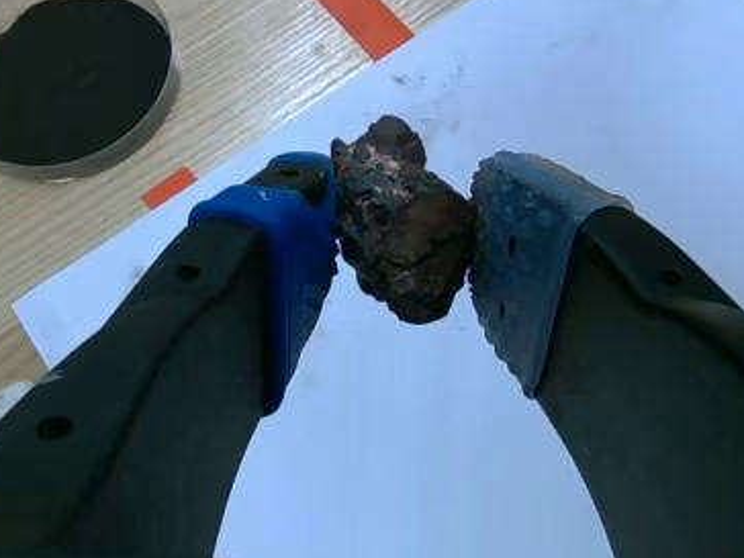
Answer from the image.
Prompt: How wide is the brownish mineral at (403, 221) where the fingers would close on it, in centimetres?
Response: 1.9 centimetres

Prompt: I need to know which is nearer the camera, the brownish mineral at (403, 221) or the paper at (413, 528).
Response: The brownish mineral

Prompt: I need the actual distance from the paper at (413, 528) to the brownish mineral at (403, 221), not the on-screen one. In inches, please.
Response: 6.1 inches

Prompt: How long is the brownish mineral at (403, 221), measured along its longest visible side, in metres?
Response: 0.030 metres

